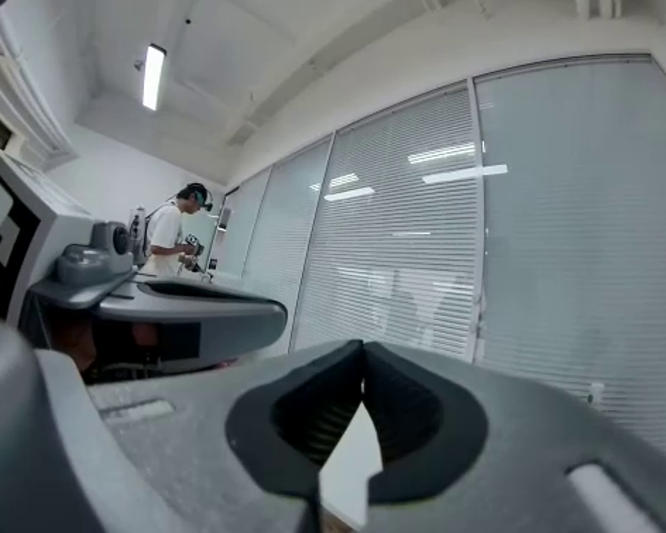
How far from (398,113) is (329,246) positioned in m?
1.044

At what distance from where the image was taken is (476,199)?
779 millimetres

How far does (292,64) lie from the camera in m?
1.902

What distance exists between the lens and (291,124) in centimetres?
236.9

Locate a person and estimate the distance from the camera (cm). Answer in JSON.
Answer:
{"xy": [172, 233], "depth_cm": 139.9}

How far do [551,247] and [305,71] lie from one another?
10.223 ft

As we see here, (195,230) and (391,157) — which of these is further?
(195,230)

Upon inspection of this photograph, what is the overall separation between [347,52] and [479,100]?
6.359ft

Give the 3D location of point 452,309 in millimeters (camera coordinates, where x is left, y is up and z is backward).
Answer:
(-483, -189, -800)

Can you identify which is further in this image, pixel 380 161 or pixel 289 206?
pixel 289 206

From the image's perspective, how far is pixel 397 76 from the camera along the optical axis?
1.230 meters

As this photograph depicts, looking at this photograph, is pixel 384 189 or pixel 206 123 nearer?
pixel 384 189

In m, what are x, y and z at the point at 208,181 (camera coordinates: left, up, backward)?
(2.593, 1.661, -3.864)

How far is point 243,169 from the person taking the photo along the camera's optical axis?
10.952 feet

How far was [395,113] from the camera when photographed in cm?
121.2

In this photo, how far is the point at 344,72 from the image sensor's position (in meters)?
1.796

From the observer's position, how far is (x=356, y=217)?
1.279 meters

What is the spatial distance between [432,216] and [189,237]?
1804 mm
